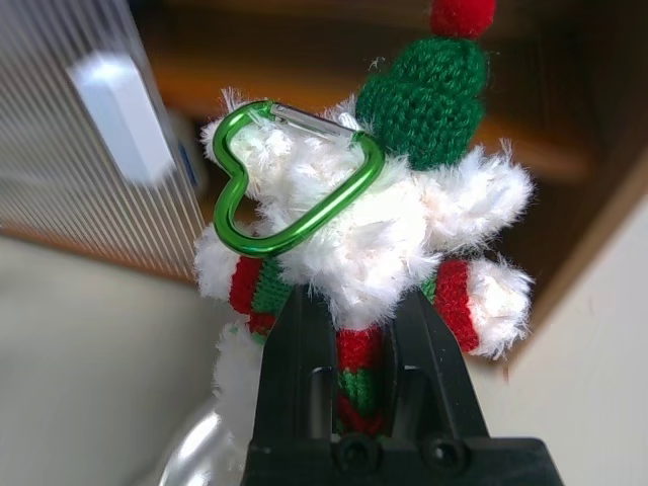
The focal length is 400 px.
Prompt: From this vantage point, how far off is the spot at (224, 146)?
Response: The spot at (224, 146) sits about 3.7 inches away.

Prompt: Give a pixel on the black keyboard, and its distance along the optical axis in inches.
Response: I don't see the black keyboard anywhere in the frame.

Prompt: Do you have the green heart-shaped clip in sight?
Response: yes

